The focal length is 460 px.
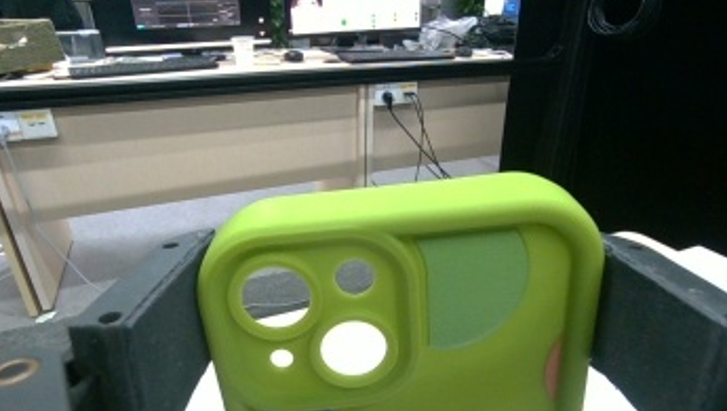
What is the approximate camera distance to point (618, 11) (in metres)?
1.22

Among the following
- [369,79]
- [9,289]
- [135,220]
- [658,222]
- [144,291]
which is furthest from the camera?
[135,220]

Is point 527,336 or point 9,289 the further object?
point 9,289

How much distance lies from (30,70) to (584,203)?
5.828ft

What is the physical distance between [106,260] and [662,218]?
6.576ft

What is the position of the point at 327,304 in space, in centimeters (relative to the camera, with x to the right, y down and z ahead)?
(-0.6, 1.7, 7.6)

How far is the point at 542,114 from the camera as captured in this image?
1444mm

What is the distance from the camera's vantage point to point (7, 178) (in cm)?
135.0

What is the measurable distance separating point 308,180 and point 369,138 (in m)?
0.28

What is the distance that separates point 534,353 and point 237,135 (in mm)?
1593

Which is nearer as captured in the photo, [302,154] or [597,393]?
[597,393]

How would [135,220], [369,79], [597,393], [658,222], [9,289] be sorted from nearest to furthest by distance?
[597,393] → [369,79] → [658,222] → [9,289] → [135,220]

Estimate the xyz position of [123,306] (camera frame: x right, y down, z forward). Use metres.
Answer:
(-0.035, 0.015, 0.065)

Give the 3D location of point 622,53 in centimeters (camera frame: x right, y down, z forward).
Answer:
(70.7, -41.3, 126.5)

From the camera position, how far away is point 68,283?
5.619ft

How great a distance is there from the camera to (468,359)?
8.2 cm

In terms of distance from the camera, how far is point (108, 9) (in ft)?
5.22

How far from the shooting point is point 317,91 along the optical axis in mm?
1623

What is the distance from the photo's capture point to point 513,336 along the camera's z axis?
0.266ft

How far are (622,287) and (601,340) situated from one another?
1.2 cm

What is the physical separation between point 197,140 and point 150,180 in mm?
206

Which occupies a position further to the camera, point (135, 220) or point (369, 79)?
point (135, 220)

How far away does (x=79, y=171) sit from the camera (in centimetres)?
142.7
